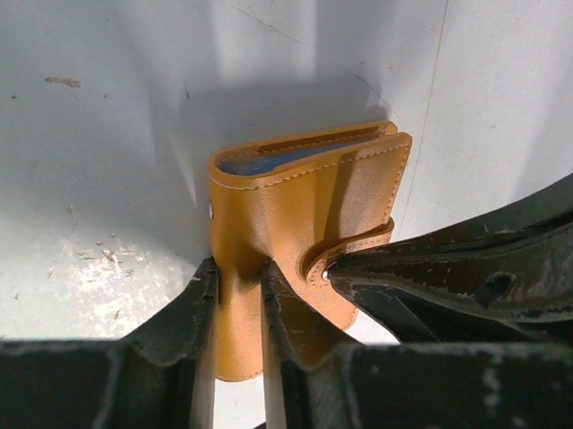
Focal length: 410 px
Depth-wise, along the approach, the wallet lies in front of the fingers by 8 millimeters.
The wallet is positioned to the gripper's right.
